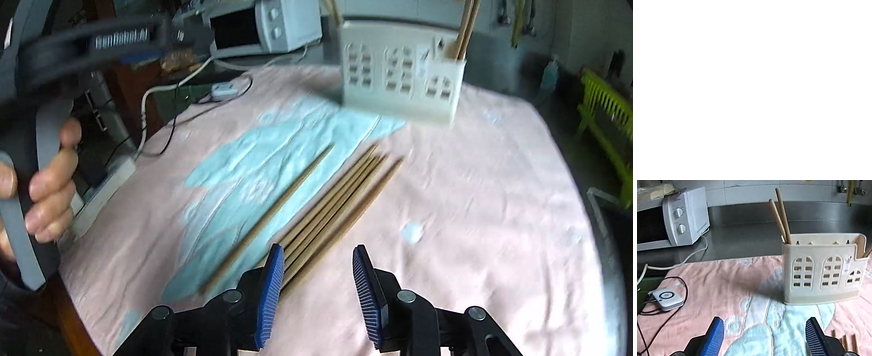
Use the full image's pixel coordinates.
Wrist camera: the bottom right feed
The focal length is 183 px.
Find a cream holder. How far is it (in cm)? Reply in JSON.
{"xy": [822, 272], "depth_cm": 36.2}
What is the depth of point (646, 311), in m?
0.385
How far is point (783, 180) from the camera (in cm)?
97.8
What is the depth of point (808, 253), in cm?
34.1
